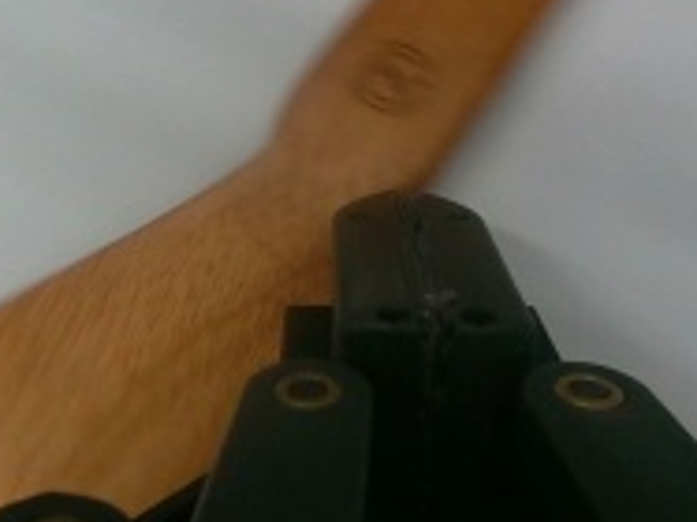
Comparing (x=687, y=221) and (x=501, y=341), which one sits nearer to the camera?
(x=501, y=341)

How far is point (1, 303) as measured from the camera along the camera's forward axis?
109mm

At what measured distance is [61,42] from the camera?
0.128 metres

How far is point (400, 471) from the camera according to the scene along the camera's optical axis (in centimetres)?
8.0

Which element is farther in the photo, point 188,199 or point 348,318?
point 188,199

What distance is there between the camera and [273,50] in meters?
0.129

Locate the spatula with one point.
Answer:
(147, 341)

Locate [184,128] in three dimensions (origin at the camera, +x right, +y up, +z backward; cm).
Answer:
(-2.5, 2.1, -12.4)

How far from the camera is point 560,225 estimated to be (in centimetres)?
12.2

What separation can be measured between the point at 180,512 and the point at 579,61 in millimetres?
97

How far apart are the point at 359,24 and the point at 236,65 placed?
0.021 m

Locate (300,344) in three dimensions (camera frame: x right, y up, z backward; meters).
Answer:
(-0.005, -0.009, -0.089)

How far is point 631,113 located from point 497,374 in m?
0.068

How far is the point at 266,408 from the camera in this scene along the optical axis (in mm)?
72

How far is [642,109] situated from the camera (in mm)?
129

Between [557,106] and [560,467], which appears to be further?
[557,106]

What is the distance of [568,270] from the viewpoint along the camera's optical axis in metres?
0.120
